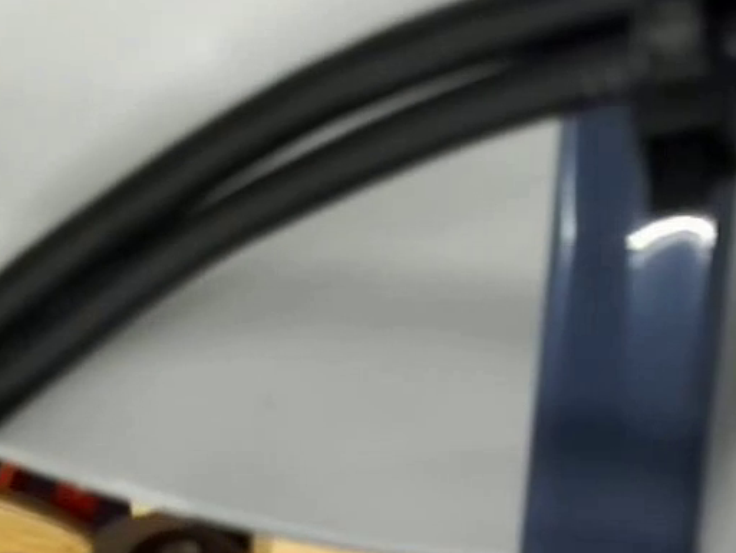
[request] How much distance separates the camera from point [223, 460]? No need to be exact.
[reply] 4 inches
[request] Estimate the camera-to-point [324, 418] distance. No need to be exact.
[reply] 4 inches
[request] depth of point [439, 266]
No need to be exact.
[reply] 4 inches
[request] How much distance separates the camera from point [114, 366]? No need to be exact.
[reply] 4 inches
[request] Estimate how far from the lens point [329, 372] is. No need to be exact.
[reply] 4 inches
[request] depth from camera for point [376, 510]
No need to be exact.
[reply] 4 inches
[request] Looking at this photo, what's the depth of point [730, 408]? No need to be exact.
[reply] 3 inches
